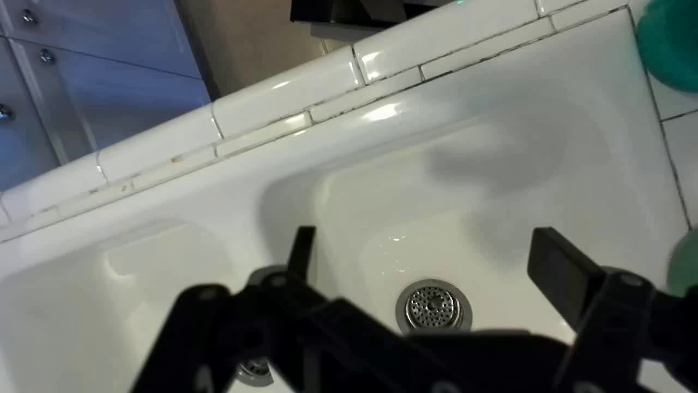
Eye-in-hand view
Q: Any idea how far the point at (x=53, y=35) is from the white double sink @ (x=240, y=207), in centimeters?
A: 66.2 cm
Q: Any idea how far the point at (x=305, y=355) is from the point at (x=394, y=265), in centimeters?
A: 53.2 cm
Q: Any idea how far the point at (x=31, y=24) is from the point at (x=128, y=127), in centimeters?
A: 24.4 cm
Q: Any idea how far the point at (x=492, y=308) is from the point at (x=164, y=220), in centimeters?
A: 46.5 cm
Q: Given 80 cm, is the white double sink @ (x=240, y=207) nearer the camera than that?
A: yes
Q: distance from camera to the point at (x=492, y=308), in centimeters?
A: 59.5 cm
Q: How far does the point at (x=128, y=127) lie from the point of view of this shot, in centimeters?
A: 89.6 cm
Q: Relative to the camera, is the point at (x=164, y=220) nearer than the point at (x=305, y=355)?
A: no
